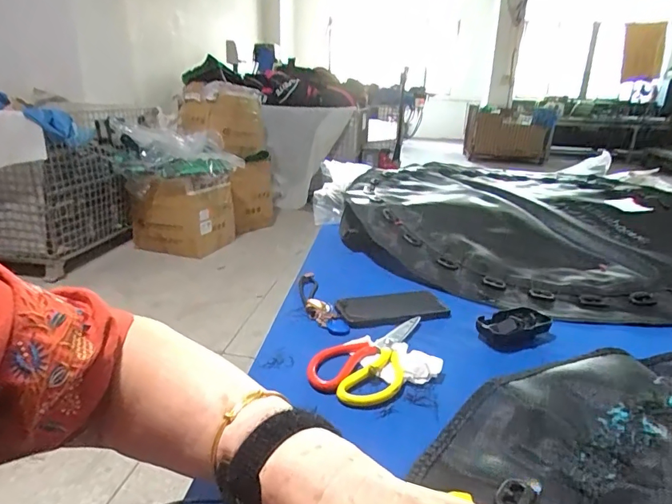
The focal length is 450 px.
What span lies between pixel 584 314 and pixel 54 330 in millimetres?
724

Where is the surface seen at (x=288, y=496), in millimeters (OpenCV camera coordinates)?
(-24, 125, 231)

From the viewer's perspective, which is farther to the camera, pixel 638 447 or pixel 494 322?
pixel 494 322

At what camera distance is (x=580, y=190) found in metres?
1.320

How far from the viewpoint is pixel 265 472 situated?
24.0 centimetres

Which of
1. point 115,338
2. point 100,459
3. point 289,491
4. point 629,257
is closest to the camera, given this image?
point 289,491

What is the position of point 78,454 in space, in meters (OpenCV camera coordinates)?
(-0.756, 0.594, 1.328)

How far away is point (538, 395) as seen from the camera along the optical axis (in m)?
0.484

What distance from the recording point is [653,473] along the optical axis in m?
0.394

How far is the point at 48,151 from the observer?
232.2 centimetres

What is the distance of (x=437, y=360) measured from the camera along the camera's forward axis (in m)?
0.542

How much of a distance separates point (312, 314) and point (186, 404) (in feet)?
1.287

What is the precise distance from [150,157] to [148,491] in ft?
6.558

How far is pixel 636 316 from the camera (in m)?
0.712

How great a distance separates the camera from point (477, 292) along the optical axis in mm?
774

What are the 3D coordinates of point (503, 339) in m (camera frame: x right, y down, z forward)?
(0.223, 0.116, 0.605)

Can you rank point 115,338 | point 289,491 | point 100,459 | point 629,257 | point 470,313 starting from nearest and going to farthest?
point 289,491 → point 115,338 → point 470,313 → point 629,257 → point 100,459

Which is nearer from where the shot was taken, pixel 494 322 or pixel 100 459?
pixel 494 322

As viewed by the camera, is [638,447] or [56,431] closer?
[56,431]

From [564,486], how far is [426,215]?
66.8 cm

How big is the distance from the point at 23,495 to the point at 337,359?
1.182 metres

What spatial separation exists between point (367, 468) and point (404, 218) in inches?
29.48

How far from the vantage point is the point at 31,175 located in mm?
2338
